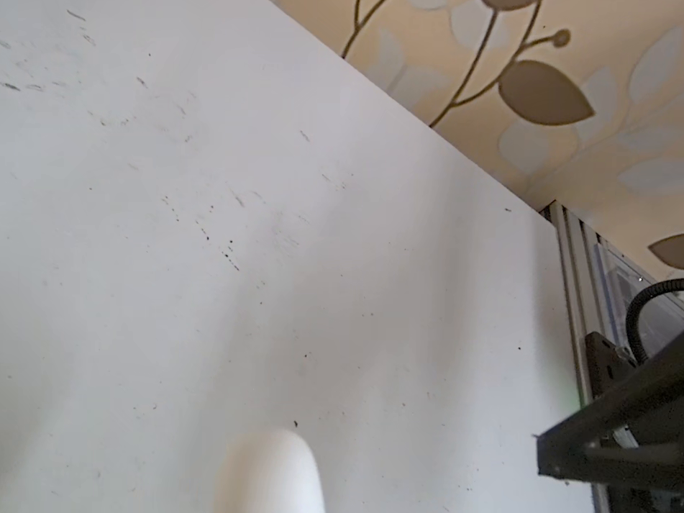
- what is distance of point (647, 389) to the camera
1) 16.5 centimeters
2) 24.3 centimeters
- 1) 16.5 centimeters
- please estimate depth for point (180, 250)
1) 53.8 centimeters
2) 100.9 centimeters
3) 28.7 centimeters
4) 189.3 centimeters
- 3) 28.7 centimeters
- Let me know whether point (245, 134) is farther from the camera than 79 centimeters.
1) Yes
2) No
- 2) No
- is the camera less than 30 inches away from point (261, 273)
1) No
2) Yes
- 2) Yes
